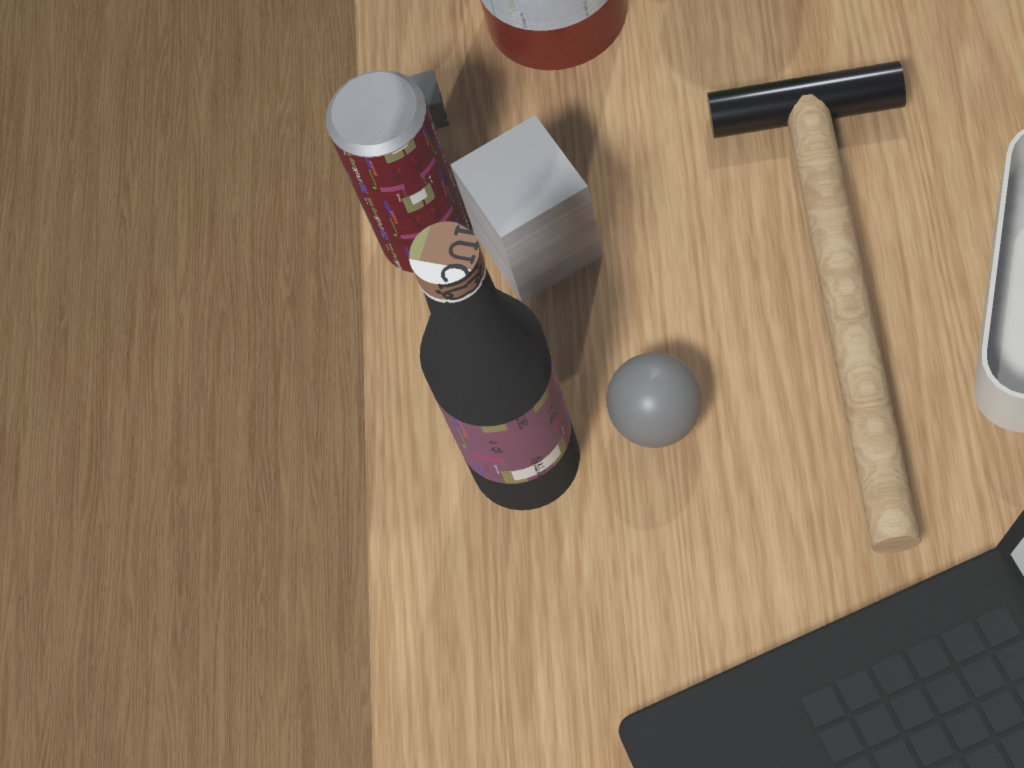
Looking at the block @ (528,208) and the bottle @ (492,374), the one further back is the block.
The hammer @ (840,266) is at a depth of 89.2 cm.
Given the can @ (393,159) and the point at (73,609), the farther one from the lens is the point at (73,609).
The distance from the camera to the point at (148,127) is 202.9 cm.
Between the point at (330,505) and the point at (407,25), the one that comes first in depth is the point at (407,25).
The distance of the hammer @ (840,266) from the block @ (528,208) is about 17.2 cm.
